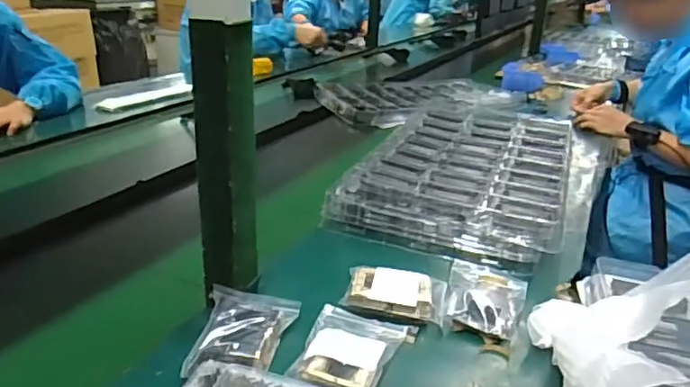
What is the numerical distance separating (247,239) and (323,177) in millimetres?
491

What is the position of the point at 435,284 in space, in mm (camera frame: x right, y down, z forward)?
(108, 109, 689)

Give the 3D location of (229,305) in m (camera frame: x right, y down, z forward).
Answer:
(-0.114, 0.110, 0.569)

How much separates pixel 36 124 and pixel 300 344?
1.064 meters

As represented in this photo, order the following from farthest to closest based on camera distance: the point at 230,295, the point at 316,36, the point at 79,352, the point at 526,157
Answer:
the point at 316,36
the point at 526,157
the point at 230,295
the point at 79,352

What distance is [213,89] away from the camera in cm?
51.5

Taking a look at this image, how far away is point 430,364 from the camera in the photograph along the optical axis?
0.565 metres

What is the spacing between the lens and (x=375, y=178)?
83.9 cm

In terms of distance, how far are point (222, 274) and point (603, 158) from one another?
4.125ft

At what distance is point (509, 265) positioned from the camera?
2.491ft

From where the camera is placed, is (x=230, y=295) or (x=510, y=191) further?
(x=510, y=191)

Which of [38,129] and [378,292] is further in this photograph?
[38,129]

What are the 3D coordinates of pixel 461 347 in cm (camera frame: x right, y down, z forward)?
(11.9, 15.8, 59.1)

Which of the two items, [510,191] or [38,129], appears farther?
[38,129]

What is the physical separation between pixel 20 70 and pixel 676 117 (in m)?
1.555

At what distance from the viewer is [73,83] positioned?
1522 mm

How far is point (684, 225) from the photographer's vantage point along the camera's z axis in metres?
1.367

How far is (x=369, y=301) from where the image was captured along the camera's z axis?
2.043 ft

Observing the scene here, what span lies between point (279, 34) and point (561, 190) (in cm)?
155.3

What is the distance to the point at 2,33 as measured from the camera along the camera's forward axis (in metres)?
1.390

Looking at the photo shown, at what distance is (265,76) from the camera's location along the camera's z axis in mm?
2006

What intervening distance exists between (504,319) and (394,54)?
2.043m

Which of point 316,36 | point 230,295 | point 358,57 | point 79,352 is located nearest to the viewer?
point 79,352
